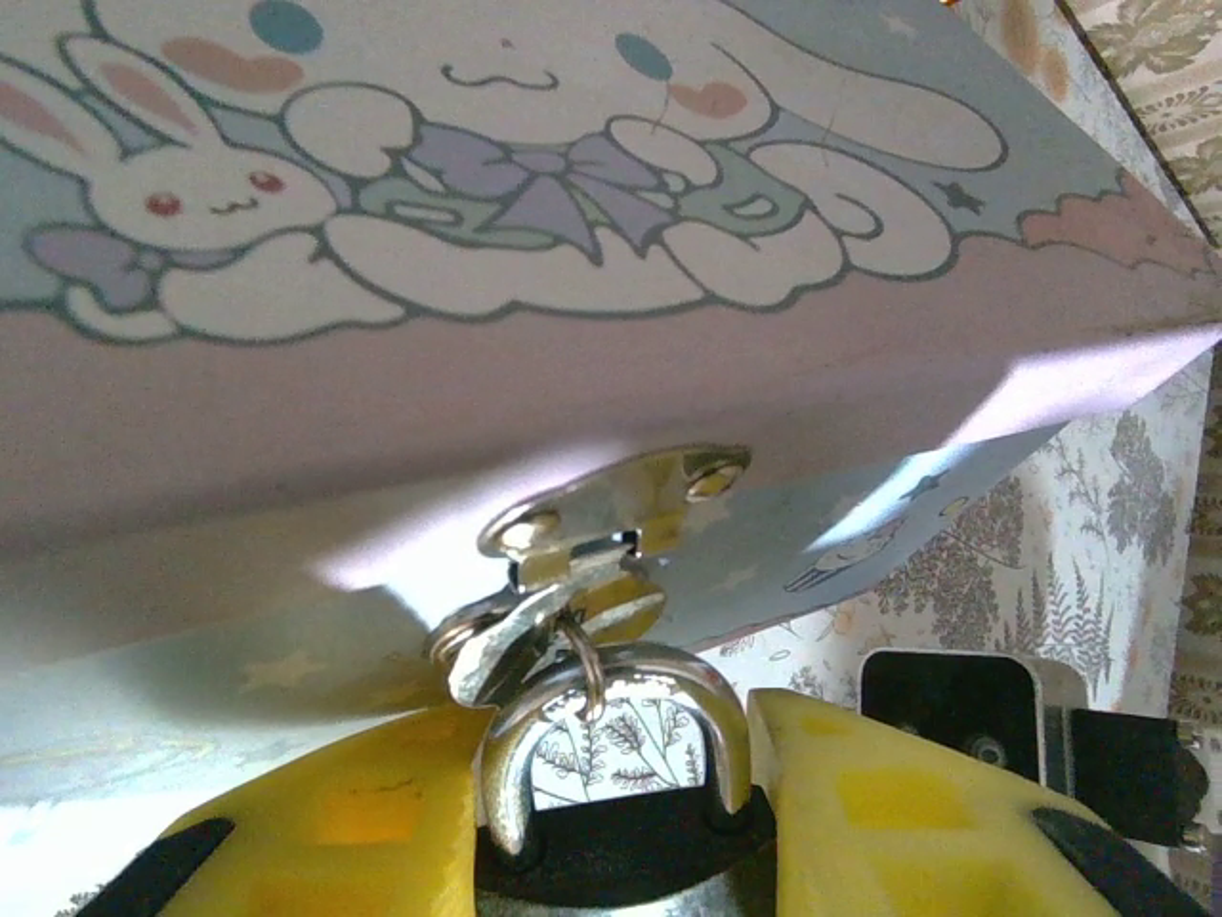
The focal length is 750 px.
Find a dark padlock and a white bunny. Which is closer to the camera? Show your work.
Dark padlock: at (676, 851), depth ≈ 7.2 cm
White bunny: at (222, 214), depth ≈ 4.5 cm
Compare the depths: 4.5 < 7.2
Closer to the camera: white bunny
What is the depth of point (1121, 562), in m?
0.465
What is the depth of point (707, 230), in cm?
5.9
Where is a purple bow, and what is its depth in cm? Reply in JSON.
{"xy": [111, 266], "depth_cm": 4.1}
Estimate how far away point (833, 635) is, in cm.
29.2
